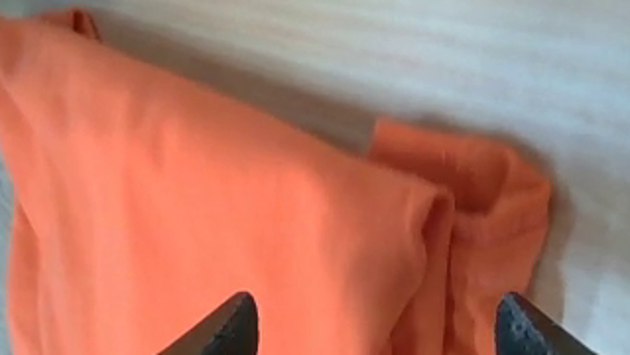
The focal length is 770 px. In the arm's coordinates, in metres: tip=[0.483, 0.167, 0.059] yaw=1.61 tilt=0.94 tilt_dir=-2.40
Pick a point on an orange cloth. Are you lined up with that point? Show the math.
Orange cloth: pixel (166, 198)
Where the gripper would land, going straight down: (421, 297)
Offset right in the image ≈ -0.081 m
Offset up in the image ≈ 0.012 m
Image right, in the arm's axes = (cos(yaw), sin(yaw)) = (cos(1.61), sin(1.61)) = (-0.039, 0.999)
Image up, in the arm's axes = (-sin(yaw), cos(yaw)) = (-0.999, -0.039)
Move = offset right * image right + offset up * image up = -0.081 * (-0.039, 0.999) + 0.012 * (-0.999, -0.039) = (-0.009, -0.081) m
Goal = tip + move = (0.483, 0.167) + (-0.009, -0.081) = (0.474, 0.086) m
Length of the move = sqrt((-0.009)^2 + (-0.081)^2) = 0.081 m
Lined up (within 0.02 m)? 0.081 >= 0.02, so no
